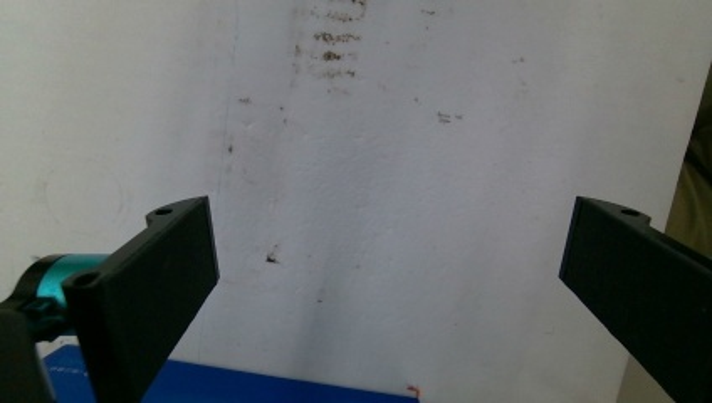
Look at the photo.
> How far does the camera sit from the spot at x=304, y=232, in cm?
~24.0 centimetres
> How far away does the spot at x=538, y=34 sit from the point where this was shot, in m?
~0.228 metres
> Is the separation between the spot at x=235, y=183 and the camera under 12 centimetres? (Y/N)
N
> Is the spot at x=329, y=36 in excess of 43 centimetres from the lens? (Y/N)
N
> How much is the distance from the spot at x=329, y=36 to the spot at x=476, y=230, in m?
~0.156 metres
